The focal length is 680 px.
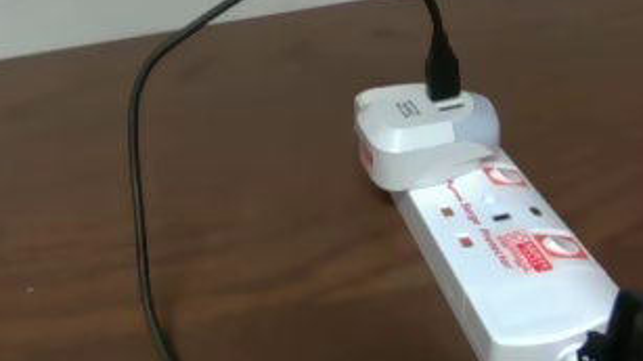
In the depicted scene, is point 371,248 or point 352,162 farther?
point 352,162

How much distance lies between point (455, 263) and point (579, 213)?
0.332 ft

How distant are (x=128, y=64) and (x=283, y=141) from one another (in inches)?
7.33

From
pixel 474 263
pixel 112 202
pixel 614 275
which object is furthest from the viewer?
pixel 112 202

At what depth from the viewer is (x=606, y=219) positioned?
370mm

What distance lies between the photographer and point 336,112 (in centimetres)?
45.7

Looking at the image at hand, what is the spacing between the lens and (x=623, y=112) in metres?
0.45

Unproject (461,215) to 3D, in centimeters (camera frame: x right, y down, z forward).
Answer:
(6.6, 1.6, 33.6)

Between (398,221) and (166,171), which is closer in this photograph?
(398,221)

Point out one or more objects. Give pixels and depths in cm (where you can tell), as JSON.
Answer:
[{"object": "socket", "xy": [501, 261], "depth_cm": 31.0}, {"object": "cable", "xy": [141, 244]}]

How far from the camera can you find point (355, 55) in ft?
1.72

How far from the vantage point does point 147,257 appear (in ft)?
1.15

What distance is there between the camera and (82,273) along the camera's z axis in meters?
0.35

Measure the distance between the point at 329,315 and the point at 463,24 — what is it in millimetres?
336

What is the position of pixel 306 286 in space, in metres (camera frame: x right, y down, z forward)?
(-0.008, 0.050, 0.335)

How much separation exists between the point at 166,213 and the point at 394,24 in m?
0.28

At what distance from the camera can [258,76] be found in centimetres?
50.7

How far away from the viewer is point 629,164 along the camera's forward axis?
40.8 cm
